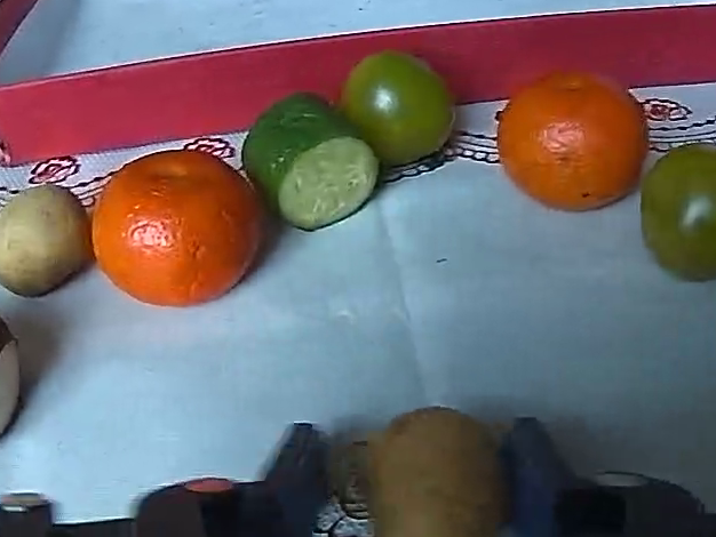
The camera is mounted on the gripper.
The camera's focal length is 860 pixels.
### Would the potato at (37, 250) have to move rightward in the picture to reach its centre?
Yes

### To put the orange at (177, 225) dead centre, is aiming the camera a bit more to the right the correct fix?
No

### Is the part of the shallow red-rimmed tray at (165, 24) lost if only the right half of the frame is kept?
Yes

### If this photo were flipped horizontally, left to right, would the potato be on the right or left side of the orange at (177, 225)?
Right

